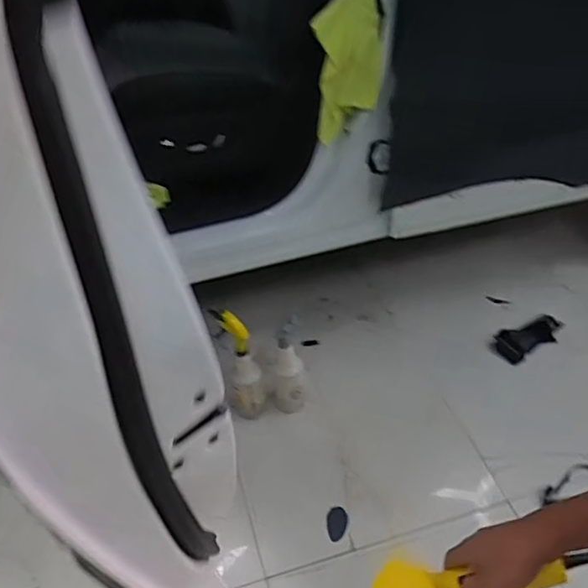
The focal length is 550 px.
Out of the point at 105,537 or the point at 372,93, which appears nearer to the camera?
the point at 105,537

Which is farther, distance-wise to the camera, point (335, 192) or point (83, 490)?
point (335, 192)

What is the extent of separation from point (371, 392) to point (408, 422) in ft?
0.442

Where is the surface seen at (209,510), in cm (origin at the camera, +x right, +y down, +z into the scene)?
(-19.7, 50.2, 121.1)

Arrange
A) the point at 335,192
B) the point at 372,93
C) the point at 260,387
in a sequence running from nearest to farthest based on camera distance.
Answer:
1. the point at 372,93
2. the point at 335,192
3. the point at 260,387

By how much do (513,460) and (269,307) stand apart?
81.0cm

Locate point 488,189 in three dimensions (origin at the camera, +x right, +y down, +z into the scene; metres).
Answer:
(0.516, -0.268, 1.499)

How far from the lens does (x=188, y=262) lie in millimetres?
1391

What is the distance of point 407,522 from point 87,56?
1.232m

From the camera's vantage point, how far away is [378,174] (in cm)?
142.8

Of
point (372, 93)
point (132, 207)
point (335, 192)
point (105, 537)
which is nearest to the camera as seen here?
point (132, 207)

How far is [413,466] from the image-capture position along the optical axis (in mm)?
1355

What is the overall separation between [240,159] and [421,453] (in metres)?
0.896

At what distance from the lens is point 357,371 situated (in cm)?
155.2

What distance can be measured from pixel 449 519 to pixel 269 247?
81.8 cm

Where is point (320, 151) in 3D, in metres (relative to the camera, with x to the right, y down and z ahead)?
(0.064, -0.340, 1.395)

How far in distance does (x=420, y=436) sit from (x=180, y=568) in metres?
1.068

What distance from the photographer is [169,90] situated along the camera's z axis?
4.360 ft

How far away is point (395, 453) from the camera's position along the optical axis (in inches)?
54.43

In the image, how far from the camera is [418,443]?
1.400m

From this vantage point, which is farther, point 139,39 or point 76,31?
point 139,39

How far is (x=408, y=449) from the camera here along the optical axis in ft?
4.556

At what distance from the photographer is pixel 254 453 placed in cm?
136.7
